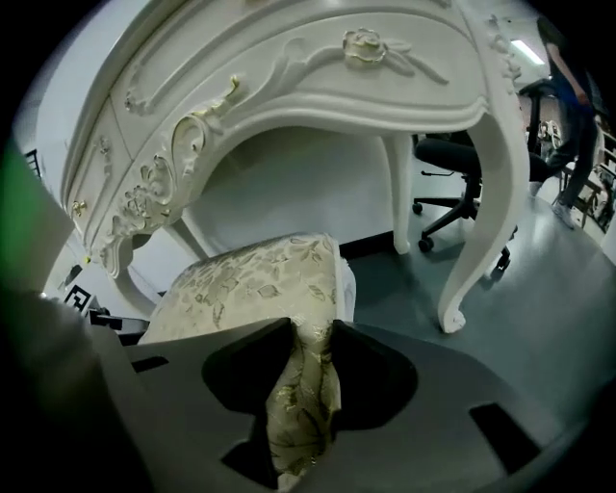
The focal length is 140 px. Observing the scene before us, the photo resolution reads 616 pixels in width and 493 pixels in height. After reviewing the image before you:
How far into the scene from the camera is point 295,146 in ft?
1.428

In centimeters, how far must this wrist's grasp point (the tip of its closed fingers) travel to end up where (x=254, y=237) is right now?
61.0

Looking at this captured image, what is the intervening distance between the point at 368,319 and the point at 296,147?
648 millimetres

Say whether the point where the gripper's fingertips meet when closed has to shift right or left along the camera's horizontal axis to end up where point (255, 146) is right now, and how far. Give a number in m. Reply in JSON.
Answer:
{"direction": "left", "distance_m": 0.182}

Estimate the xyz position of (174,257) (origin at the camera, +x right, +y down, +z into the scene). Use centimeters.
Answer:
(-76.9, 6.2, 64.6)

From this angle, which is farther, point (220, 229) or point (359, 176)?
point (220, 229)

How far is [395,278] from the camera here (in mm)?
560

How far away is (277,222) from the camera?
61.3 cm

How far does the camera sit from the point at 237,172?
47.5cm

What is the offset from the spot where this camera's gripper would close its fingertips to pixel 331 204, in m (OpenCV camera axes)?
(0.089, -0.221, 0.462)

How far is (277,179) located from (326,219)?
0.252 meters

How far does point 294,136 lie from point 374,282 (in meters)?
0.636

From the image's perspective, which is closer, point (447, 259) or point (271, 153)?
point (271, 153)

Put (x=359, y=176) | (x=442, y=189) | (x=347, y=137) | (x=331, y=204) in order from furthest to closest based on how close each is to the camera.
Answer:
(x=442, y=189) > (x=331, y=204) > (x=359, y=176) > (x=347, y=137)

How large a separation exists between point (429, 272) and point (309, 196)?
23.32 inches

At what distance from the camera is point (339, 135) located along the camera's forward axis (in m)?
0.414

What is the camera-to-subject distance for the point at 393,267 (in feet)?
1.984

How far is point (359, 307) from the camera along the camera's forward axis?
1.710ft

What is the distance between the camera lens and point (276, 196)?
544mm

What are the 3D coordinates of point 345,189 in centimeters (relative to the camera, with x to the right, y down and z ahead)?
(13.0, -22.0, 53.1)

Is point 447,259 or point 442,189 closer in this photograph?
point 447,259

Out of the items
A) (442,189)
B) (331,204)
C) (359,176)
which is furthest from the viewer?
(442,189)

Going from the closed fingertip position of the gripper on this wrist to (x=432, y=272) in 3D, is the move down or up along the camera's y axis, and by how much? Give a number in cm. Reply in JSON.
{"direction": "down", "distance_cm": 5.9}

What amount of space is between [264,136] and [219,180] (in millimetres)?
241

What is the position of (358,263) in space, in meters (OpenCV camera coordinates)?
(0.232, 0.082, 0.690)

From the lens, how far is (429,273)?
20.00 inches

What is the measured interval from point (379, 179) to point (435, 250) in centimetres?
43.8
